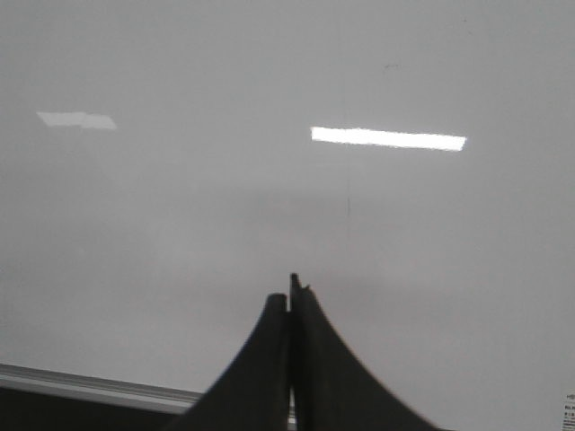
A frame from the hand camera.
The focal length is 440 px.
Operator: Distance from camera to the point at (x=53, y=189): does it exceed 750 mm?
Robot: No.
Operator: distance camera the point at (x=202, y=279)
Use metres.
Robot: 0.316
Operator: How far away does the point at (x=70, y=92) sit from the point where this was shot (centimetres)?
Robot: 32.7
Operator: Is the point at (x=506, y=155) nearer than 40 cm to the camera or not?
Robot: Yes.
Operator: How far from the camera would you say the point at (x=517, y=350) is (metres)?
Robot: 0.293
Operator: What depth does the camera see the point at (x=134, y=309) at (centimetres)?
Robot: 32.5
